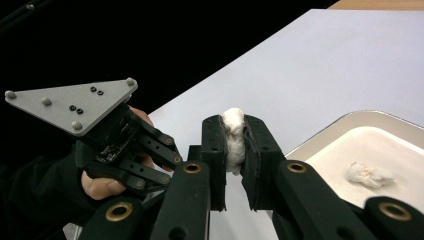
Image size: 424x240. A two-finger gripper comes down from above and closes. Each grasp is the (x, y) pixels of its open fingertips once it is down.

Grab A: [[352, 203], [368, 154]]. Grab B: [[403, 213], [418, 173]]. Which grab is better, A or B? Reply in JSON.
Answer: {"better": "A", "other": "misses"}

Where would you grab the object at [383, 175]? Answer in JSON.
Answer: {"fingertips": [[361, 197], [375, 162]]}

